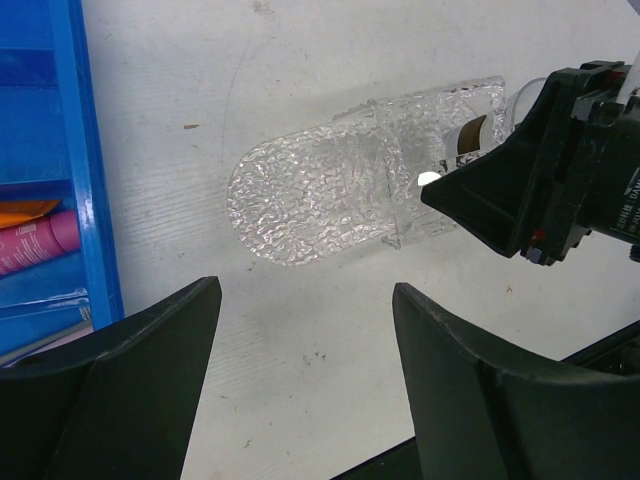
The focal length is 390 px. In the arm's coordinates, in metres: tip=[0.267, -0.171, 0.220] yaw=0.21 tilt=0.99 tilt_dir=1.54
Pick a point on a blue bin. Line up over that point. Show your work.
Blue bin: at (50, 140)
Going straight down, the gripper lands at: (232, 277)
Gap right in the image ≈ -0.141 m
Gap up in the image ≈ 0.103 m
Image right, in the arm's axes = (cos(yaw), sin(yaw)) = (cos(0.21), sin(0.21)) = (0.978, 0.208)
Image up, in the arm's axes = (-sin(yaw), cos(yaw)) = (-0.208, 0.978)
Move = gap right × image right + gap up × image up = -0.141 × (0.978, 0.208) + 0.103 × (-0.208, 0.978) = (-0.159, 0.071) m
Target = tip + move = (0.267, -0.171) + (-0.159, 0.071) = (0.108, -0.100) m
Length of the move = √((-0.159)² + 0.071²) = 0.174 m
Lined up to begin with (within 0.02 m)? 0.174 ≥ 0.02, so no
